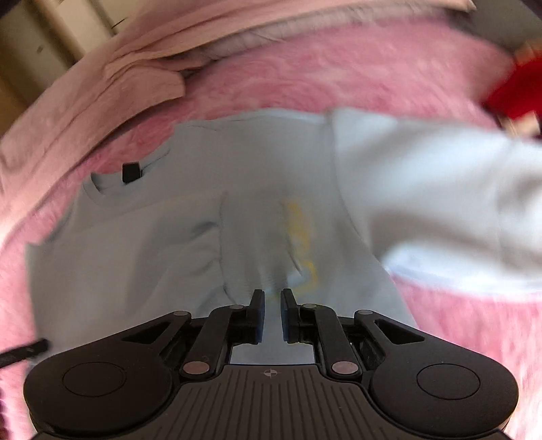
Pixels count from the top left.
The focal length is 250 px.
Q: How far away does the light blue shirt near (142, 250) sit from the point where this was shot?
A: 0.190 meters.
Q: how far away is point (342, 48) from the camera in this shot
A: 0.301 meters.
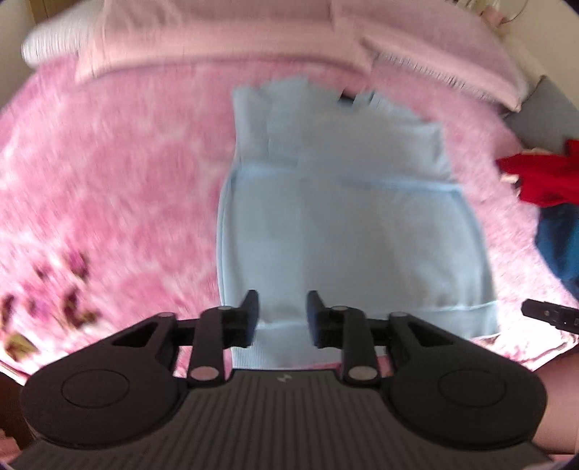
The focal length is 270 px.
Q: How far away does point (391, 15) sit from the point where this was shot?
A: 0.513 meters.
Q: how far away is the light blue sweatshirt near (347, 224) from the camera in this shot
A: 0.390 meters.
